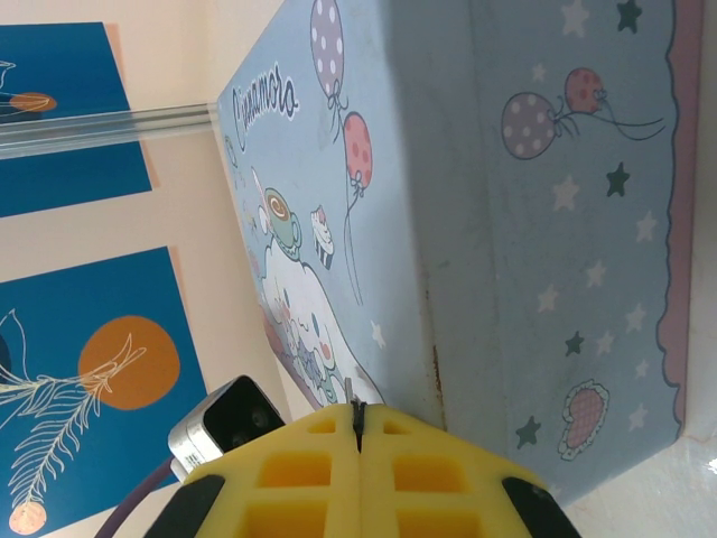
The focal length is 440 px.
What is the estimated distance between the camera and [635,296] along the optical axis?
0.115m

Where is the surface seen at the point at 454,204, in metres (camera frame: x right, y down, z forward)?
(0.019, -0.013, 0.086)

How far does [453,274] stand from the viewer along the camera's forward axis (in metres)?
0.089

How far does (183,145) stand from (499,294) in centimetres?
86.8

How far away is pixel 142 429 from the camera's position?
0.765 meters

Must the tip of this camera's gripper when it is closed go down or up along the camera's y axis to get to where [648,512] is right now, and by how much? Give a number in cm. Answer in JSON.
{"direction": "down", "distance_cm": 4.0}

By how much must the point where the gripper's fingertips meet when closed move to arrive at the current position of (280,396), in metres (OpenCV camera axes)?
(-0.146, 0.210, 0.749)

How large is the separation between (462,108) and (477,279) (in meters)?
0.034

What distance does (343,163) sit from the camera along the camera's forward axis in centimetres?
10.0

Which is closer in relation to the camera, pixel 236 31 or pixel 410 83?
pixel 410 83

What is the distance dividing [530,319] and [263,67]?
110mm

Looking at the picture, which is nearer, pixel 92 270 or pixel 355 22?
pixel 355 22

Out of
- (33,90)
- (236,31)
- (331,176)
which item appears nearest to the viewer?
(331,176)

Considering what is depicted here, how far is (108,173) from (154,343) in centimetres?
32.1

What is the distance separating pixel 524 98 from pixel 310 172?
0.057 meters

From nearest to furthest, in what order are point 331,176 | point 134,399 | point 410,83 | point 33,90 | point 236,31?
1. point 410,83
2. point 331,176
3. point 236,31
4. point 33,90
5. point 134,399

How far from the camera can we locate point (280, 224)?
0.540 ft

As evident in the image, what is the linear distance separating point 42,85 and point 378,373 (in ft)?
2.540

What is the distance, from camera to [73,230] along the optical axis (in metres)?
0.767

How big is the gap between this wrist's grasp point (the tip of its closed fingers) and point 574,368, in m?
0.057

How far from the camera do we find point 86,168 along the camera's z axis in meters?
0.785

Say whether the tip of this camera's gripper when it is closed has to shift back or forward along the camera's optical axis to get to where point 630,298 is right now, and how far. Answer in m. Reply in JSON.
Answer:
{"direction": "forward", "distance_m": 0.021}

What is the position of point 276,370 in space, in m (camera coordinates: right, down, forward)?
(-0.154, 0.195, 0.847)

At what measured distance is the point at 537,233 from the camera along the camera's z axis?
0.097 m

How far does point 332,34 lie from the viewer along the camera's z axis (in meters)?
0.091

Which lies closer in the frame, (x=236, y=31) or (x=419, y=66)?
(x=419, y=66)

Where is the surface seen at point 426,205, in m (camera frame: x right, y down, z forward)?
(0.013, -0.012, 0.083)
